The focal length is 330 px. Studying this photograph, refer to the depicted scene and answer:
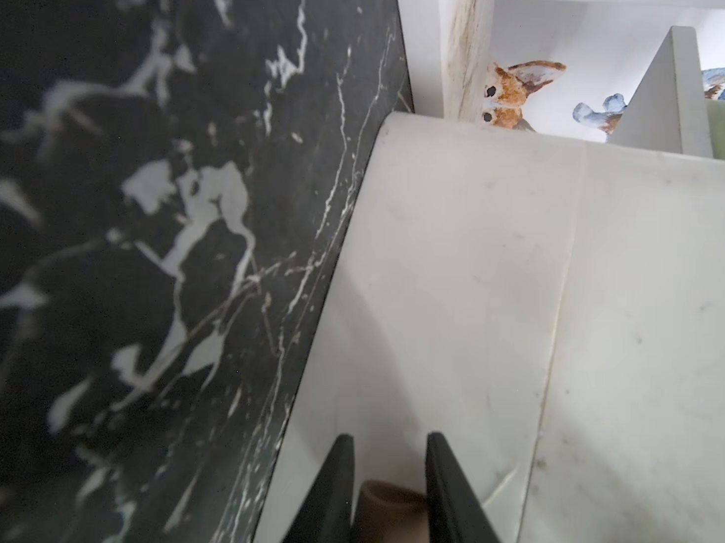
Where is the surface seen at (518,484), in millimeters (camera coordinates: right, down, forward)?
(44, 56, 91)

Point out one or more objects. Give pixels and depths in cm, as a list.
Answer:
- drawer fronts [442,282]: 11.0 cm
- tan drawer handle [390,509]: 8.3 cm

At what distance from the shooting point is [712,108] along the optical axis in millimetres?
217

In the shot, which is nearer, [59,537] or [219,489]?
[59,537]

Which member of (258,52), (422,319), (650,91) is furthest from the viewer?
(650,91)

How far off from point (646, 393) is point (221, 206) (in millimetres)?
115

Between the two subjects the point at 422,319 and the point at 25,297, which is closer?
the point at 25,297

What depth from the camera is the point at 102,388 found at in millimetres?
54

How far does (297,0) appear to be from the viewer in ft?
0.234

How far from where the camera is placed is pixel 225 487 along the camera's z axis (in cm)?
9.1

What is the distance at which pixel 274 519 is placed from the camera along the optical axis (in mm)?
111

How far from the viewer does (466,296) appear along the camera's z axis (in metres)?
0.106

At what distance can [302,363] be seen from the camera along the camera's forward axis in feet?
0.380

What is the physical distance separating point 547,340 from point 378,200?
72 mm

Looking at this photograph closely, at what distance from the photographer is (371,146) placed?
0.419 feet

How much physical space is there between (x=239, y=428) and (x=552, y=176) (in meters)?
0.119

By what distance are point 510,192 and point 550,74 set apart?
401 millimetres

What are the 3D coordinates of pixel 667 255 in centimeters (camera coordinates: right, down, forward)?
(9.1, -0.4, 9.0)
